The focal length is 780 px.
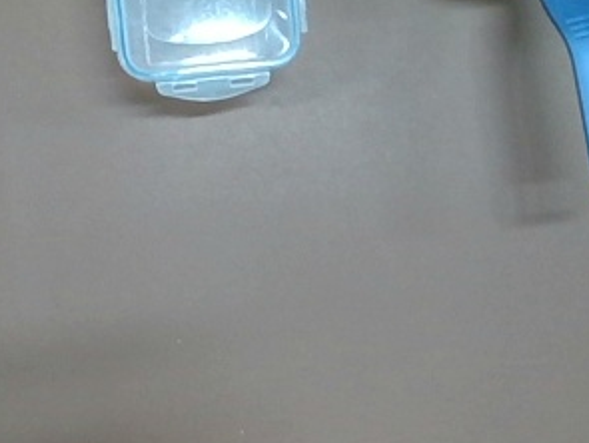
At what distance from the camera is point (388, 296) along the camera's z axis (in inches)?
25.63

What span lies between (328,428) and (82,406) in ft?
0.68

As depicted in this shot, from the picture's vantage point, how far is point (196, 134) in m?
0.63

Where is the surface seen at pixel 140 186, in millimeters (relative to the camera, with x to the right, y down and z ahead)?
(-125, -28, 620)

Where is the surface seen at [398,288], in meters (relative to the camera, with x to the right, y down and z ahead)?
(0.084, 0.057, 0.652)

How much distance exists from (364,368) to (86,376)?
231 millimetres

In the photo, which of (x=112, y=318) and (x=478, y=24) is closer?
(x=112, y=318)

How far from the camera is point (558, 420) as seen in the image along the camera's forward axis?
674 millimetres

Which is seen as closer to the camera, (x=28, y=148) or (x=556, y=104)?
(x=28, y=148)

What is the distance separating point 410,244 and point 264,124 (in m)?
0.15

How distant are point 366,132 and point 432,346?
185 mm

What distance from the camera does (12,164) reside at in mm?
606

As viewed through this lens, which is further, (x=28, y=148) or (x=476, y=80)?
(x=476, y=80)

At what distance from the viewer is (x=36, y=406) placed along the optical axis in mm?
610

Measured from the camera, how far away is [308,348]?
64.2 cm

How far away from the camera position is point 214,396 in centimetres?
63.1

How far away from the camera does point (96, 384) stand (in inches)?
24.28

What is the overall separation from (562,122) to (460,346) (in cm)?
20.0

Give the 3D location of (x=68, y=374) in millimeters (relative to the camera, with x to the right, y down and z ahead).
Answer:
(-186, 126, 613)

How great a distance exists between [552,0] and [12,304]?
46.4cm

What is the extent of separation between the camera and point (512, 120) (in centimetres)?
66.3
